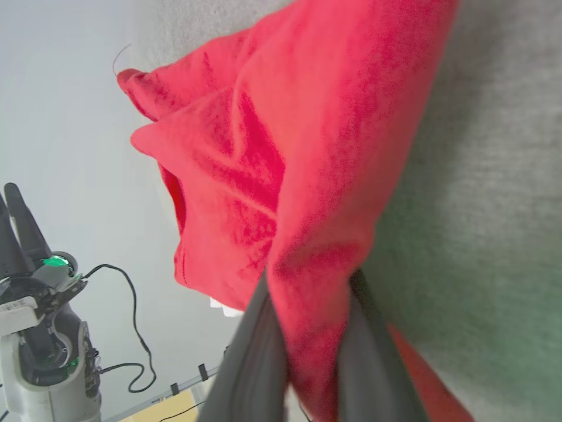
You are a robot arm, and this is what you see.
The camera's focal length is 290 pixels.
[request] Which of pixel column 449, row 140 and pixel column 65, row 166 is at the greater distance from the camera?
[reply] My answer is pixel column 65, row 166.
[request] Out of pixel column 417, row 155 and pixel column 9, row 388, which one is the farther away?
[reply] My answer is pixel column 9, row 388.
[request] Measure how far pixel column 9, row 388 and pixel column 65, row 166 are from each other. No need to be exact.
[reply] About 0.56 metres apart.
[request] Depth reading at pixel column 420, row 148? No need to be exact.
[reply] 0.08 metres or so.
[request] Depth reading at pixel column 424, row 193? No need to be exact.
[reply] About 0.08 metres from the camera.
